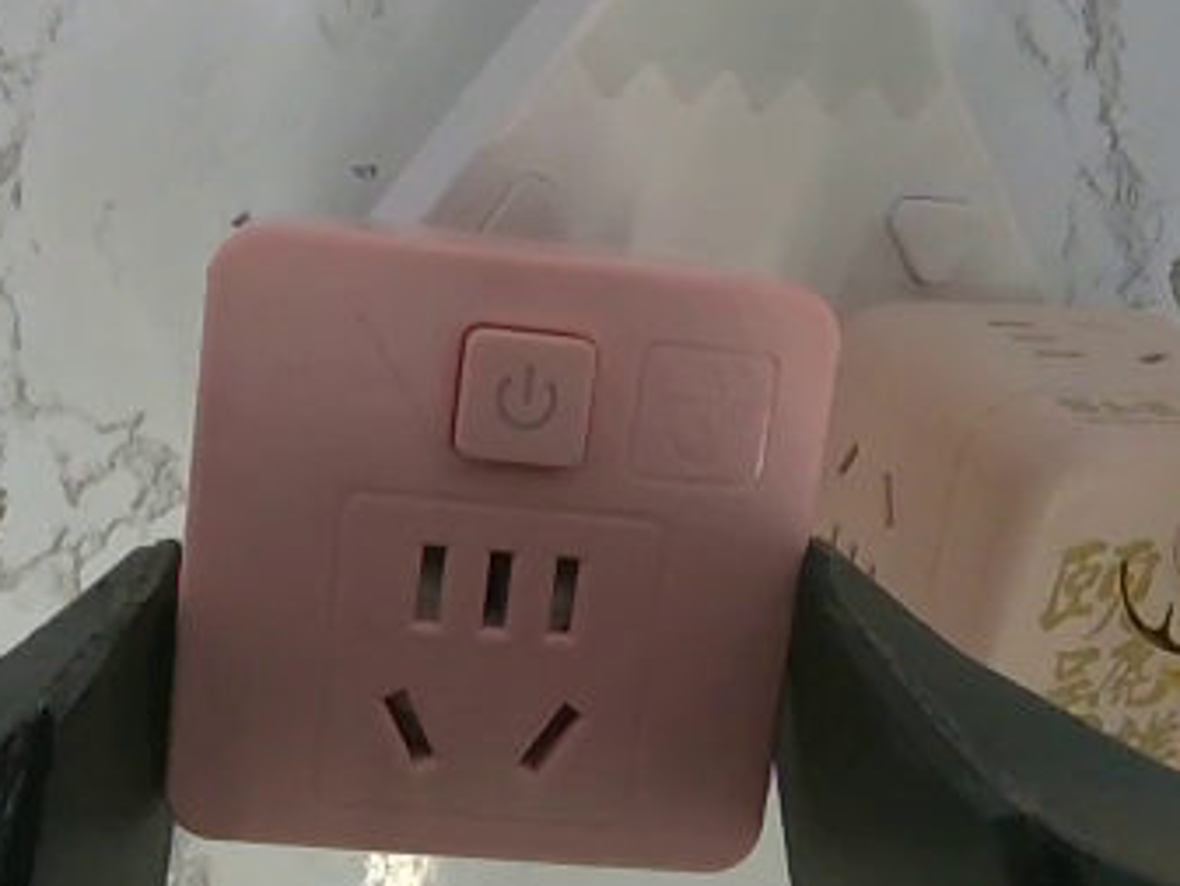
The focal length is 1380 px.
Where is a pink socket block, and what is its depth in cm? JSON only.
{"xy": [502, 485], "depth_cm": 12.6}
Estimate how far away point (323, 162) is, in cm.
23.4
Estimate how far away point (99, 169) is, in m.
0.23
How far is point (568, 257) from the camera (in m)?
0.12
